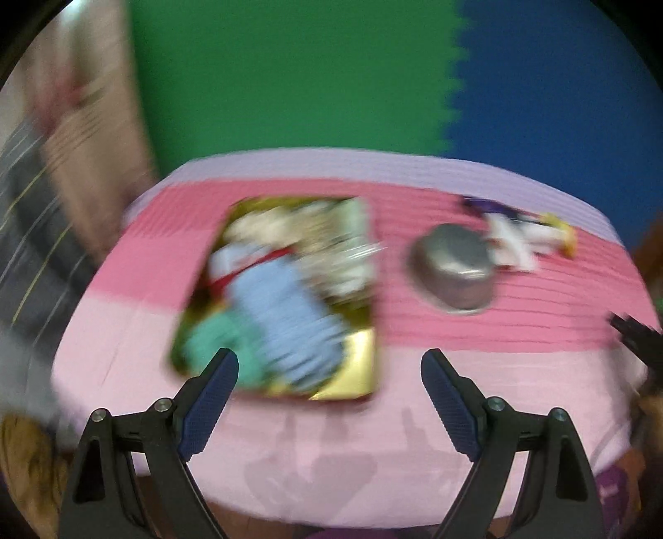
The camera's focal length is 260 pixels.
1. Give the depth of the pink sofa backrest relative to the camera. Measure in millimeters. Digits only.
not in the image
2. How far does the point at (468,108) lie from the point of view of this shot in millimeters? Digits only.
386
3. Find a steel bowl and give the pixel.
(456,265)
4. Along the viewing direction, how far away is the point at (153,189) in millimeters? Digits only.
520
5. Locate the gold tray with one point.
(360,373)
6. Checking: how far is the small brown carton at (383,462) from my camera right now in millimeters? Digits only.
small brown carton not found
